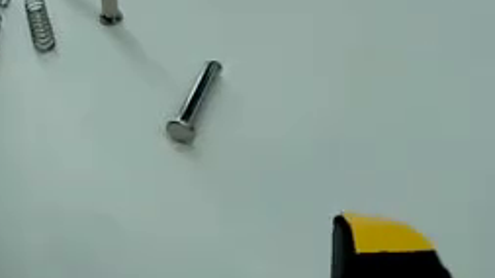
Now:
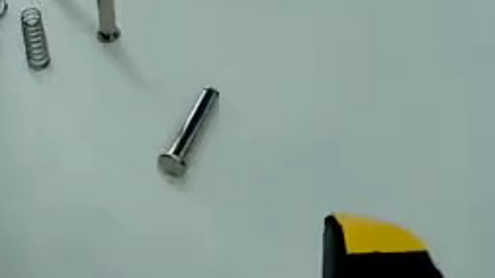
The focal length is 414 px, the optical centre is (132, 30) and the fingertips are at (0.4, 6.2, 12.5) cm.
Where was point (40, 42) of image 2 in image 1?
[45, 26]
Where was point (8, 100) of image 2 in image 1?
[13, 85]
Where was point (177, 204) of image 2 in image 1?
[182, 179]
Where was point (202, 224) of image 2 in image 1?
[208, 201]
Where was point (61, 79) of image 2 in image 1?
[65, 61]
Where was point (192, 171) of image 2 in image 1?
[199, 141]
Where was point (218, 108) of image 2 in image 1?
[222, 80]
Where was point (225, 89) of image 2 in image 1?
[226, 64]
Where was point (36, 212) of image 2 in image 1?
[35, 206]
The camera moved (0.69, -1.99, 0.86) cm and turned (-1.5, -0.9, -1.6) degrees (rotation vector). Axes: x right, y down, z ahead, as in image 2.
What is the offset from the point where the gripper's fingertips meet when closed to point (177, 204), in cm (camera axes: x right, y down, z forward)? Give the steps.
Match in image 1: (182, 179)
Lens distortion: too large to triangulate
Estimated depth ≈ 20.1 cm
Right of the camera ≈ 2.3 cm
Down from the camera ≈ 9.1 cm
From the fingertips = (right, down, depth) - fingertips = (2.3, 9.1, 20.1) - (0.4, 6.2, 12.5) = (1.9, 2.9, 7.6) cm
Would closing now pinch that exact spot? no
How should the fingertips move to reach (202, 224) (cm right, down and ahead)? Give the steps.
Match in image 1: (208, 201)
Lens distortion: too large to triangulate
Estimated depth ≈ 19.2 cm
Right of the camera ≈ 3.6 cm
Down from the camera ≈ 9.9 cm
From the fingertips = (right, down, depth) - fingertips = (3.6, 9.9, 19.2) - (0.4, 6.2, 12.5) = (3.2, 3.7, 6.7) cm
Would closing now pinch that exact spot? no
